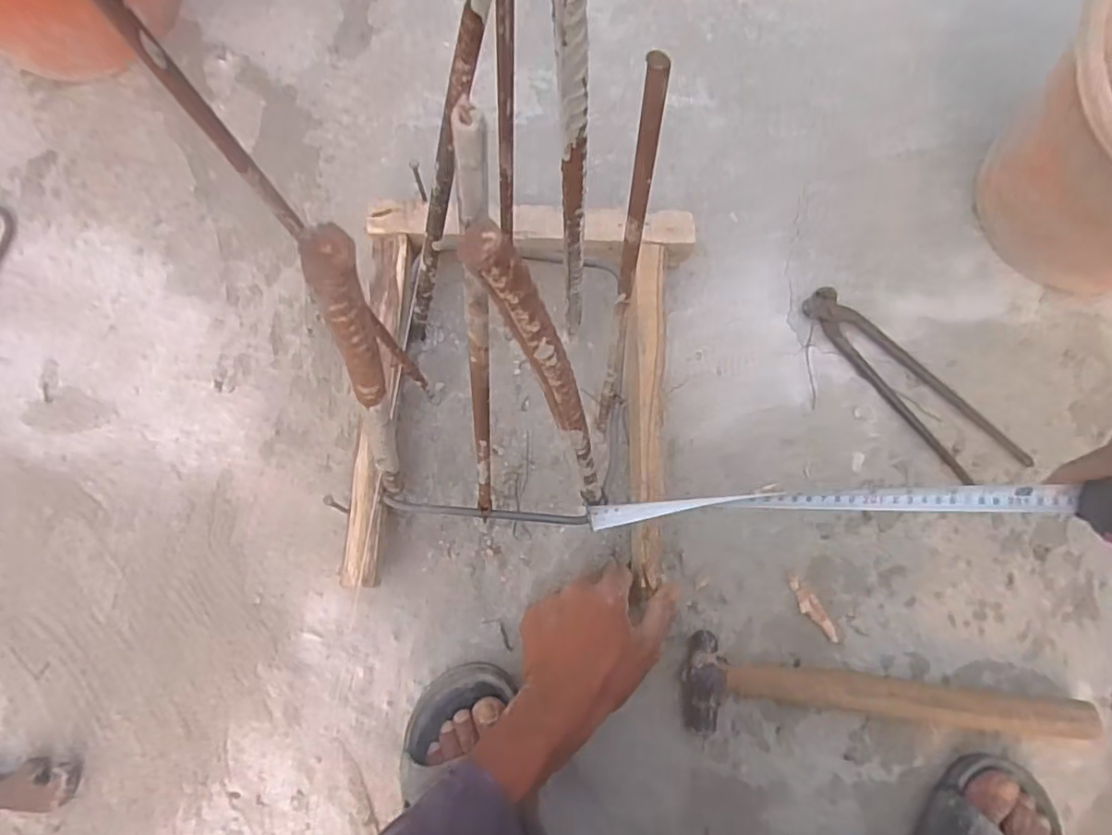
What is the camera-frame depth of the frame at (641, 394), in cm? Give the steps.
Opposite edges: (378, 200), (376, 586)
Physical span across the line of sight: about 33.6 cm
Apparent span = sqrt((378 - 376)^2 + (586 - 200)^2) = 386 px
Focal length: about 620 px
Depth = focal length * physical span / apparent span = 620 * 33.6 / 386 = 54.0 cm
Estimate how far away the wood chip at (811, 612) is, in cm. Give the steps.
Opposite edges: (789, 574), (834, 643)
Physical span across the line of sight: about 7.1 cm
Apparent span = sqrt((834 - 789)^2 + (643 - 574)^2) = 82 px
Depth = focal length * physical span / apparent span = 620 * 7.1 / 82 = 53.7 cm
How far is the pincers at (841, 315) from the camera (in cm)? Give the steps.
Opposite edges: (822, 286), (1028, 466)
Physical span across the line of sight: about 24.8 cm
Apparent span = sqrt((1028 - 822)^2 + (466 - 286)^2) = 274 px
Depth = focal length * physical span / apparent span = 620 * 24.8 / 274 = 56.1 cm
